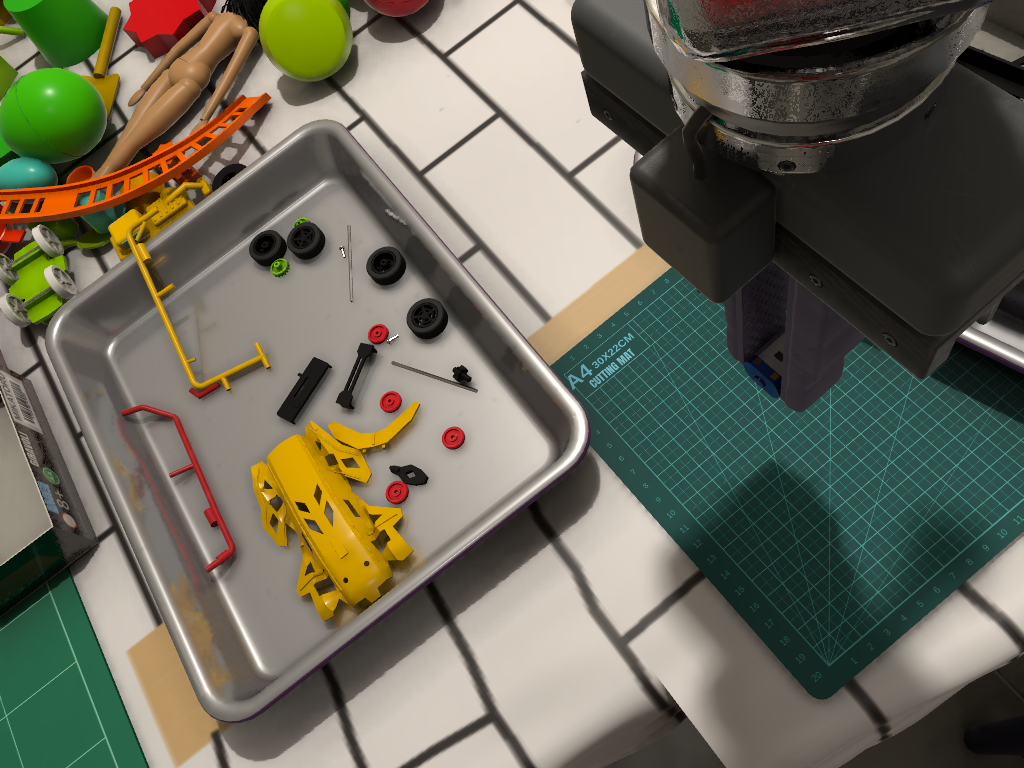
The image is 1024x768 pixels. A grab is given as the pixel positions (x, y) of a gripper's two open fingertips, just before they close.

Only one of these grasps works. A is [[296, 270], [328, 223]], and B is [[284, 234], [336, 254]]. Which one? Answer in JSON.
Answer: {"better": "A", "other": "blocked"}

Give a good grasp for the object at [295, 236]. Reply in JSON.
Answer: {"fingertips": [[310, 216], [310, 274]]}

